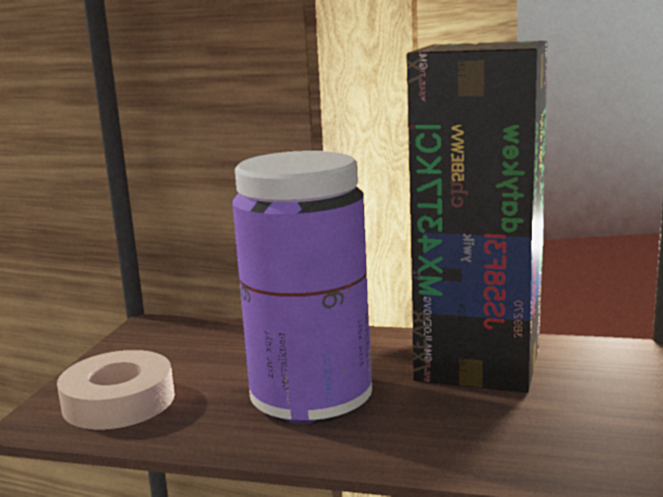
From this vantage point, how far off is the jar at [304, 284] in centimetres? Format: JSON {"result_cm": 42.5}
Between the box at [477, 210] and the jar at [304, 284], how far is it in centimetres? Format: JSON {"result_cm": 10.9}
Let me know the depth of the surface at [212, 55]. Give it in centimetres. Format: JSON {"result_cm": 58.1}
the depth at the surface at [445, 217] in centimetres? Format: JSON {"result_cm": 46.1}
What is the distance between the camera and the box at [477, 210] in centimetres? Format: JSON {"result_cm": 45.4}
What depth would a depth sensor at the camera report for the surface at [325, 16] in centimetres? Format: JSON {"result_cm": 55.8}
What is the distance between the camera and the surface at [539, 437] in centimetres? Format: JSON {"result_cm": 43.1}
